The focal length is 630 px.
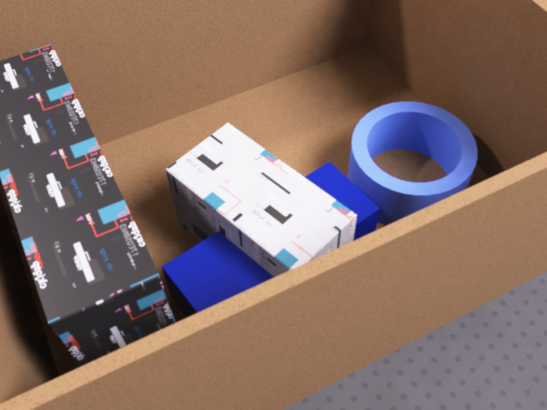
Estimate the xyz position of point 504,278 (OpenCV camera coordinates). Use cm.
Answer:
(16.7, 5.3, 45.3)

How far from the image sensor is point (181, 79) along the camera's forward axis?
56.5 centimetres

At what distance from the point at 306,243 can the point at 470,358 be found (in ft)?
0.491

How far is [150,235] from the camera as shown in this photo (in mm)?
517

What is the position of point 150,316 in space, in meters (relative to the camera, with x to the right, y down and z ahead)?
(-0.070, 0.063, 0.358)

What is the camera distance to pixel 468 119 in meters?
0.541

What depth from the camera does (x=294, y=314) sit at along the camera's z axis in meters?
0.323

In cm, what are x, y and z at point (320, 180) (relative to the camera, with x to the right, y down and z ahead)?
(3.6, -1.9, 48.9)

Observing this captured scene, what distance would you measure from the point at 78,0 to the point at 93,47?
4.4cm

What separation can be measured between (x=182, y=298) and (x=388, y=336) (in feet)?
0.475

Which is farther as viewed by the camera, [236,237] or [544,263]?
[544,263]

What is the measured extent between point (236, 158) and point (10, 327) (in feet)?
0.638

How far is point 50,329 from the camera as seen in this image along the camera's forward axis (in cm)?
47.0

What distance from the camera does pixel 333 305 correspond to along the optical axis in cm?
33.9

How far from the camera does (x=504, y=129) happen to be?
50.2 centimetres

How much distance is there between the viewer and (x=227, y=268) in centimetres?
44.4

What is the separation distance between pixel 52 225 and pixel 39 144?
64mm

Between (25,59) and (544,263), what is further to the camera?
(544,263)

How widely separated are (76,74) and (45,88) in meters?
0.095

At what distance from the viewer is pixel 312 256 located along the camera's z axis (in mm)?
416
